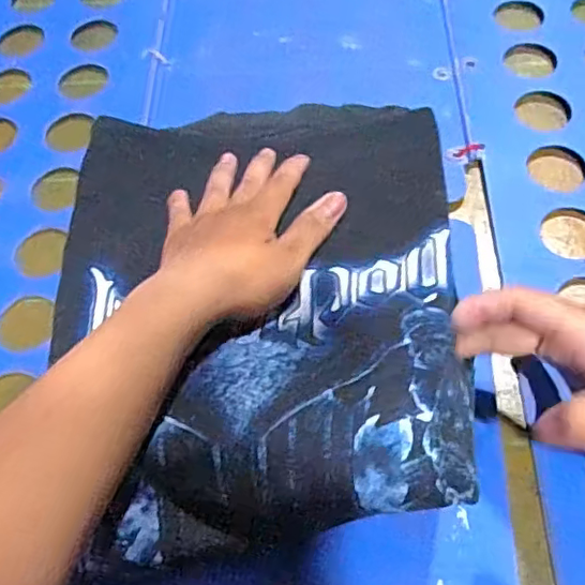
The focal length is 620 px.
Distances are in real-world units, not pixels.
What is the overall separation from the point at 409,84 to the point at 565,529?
0.333m

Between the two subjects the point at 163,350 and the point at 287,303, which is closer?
the point at 163,350

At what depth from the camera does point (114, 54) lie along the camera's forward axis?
1.694ft

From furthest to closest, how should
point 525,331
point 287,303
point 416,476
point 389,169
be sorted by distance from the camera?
point 389,169, point 287,303, point 525,331, point 416,476

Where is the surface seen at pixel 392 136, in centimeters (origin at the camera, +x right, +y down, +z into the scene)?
(6.6, -10.1, 40.8)

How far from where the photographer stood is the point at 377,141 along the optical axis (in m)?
0.410

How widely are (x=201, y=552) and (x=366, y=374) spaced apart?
0.389 ft

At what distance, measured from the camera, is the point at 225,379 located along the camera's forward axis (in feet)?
1.006

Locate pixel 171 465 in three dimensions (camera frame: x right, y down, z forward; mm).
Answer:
(-57, 84, 300)

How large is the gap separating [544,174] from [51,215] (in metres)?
0.345

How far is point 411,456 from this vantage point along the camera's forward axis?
243mm

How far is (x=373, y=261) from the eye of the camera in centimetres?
32.9

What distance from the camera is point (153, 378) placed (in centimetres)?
29.1

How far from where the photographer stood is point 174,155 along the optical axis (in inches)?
16.54

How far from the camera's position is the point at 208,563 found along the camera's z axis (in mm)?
300

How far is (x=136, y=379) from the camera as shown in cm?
28.4

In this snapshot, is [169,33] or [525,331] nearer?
[525,331]

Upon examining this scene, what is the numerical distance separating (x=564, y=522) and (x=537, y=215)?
0.195 m

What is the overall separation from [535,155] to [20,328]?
0.363 m

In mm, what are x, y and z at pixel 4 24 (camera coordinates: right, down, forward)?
(-241, -225, 550)

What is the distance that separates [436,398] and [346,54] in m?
0.343

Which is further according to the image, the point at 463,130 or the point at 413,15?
the point at 413,15

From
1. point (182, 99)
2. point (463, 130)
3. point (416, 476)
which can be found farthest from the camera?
point (182, 99)
